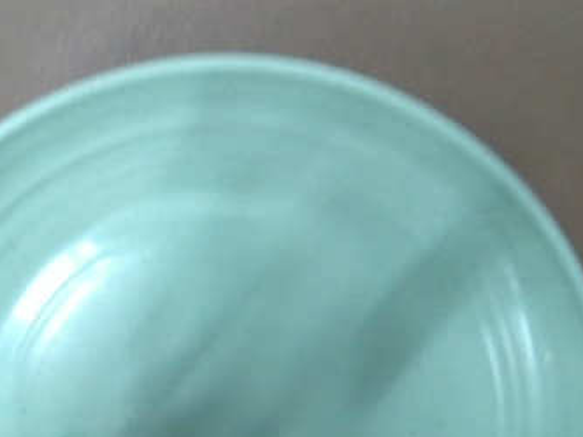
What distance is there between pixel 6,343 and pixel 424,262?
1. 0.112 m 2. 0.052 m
1
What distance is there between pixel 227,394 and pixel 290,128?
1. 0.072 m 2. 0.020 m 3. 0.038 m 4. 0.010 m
1
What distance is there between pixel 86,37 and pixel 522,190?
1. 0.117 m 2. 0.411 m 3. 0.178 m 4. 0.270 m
1
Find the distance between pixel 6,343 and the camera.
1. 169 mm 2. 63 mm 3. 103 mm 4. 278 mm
1
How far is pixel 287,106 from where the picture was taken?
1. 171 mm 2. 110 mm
1
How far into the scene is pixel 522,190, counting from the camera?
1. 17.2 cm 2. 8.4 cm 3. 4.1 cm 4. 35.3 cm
1
